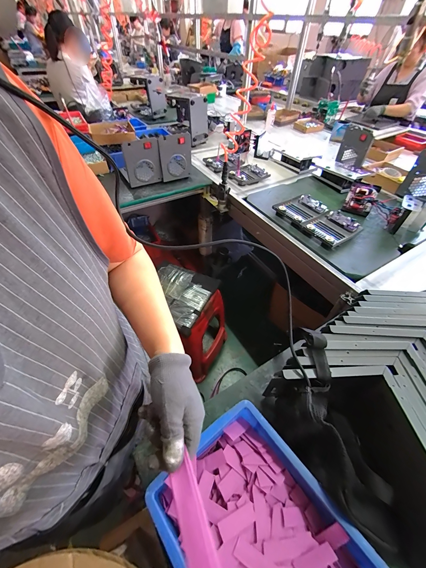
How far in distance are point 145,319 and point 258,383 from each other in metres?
0.32

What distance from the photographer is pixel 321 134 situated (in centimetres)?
158.6

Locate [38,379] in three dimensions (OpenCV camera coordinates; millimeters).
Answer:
(-155, 84, 205)

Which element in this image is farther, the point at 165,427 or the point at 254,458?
the point at 254,458

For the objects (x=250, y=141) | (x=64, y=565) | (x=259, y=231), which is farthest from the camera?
(x=250, y=141)

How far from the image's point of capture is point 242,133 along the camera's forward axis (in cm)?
128.7

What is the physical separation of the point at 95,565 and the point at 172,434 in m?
0.23

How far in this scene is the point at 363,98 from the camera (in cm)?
194.0

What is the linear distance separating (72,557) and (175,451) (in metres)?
0.23

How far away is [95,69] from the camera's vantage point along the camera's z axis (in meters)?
2.00

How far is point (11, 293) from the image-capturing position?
0.18 m

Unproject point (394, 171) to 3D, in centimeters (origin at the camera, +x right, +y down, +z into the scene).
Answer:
(88.8, -55.0, 113.2)

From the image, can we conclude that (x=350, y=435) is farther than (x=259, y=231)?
No

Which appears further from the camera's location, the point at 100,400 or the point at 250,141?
the point at 250,141

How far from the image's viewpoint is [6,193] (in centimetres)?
17.3

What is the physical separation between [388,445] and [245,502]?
0.892 ft

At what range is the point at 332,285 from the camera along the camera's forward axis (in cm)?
74.8

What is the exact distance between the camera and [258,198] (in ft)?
3.34

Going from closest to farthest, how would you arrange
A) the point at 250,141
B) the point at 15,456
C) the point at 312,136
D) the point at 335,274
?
the point at 15,456 < the point at 335,274 < the point at 250,141 < the point at 312,136

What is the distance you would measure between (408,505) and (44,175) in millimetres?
650

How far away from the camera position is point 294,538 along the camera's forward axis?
0.33m

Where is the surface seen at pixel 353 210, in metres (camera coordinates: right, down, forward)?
(0.578, -0.302, 0.953)

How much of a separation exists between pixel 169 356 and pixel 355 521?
330 millimetres
